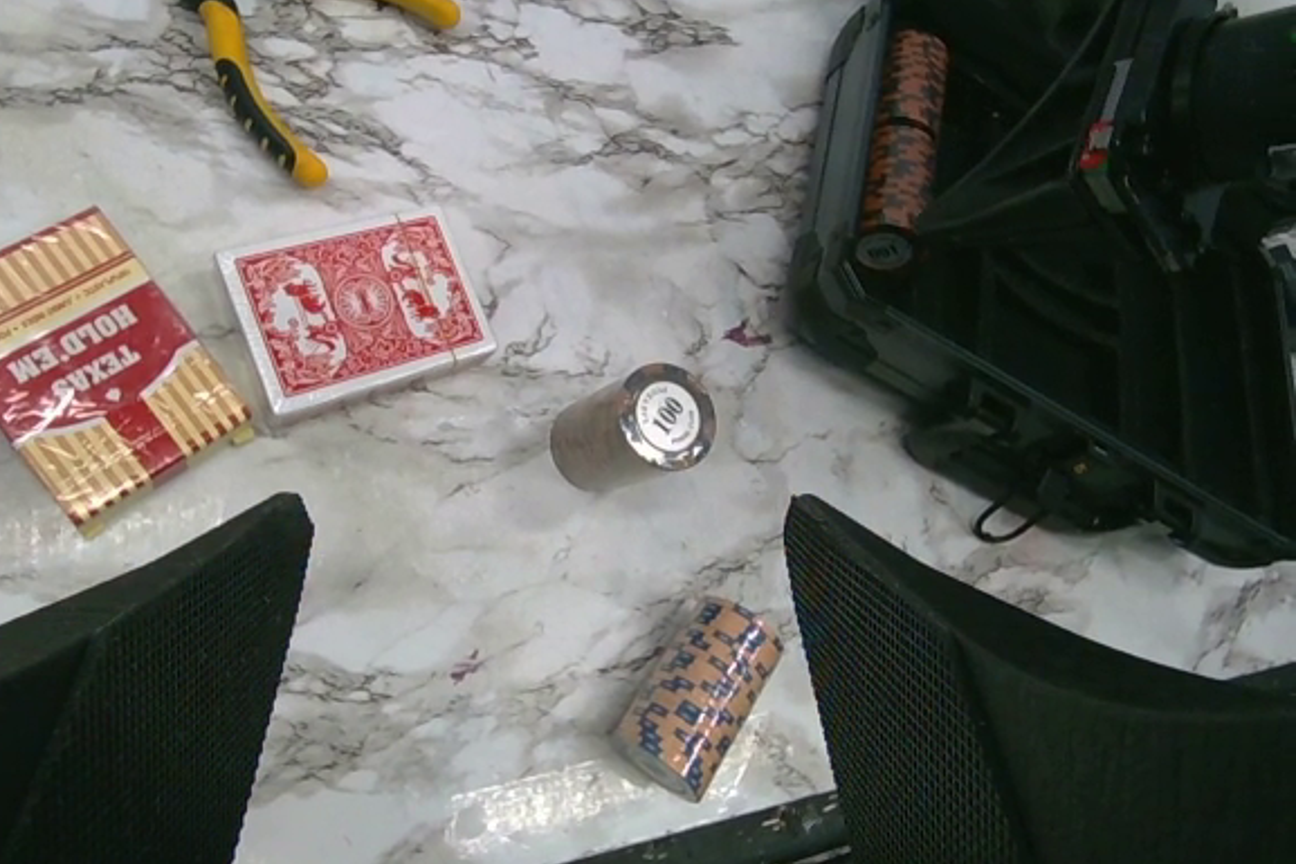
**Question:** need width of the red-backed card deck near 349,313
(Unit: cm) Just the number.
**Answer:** 8.7

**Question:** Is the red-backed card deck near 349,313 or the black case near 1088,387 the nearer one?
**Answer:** red-backed card deck

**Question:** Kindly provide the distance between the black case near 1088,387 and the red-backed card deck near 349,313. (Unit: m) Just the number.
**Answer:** 0.402

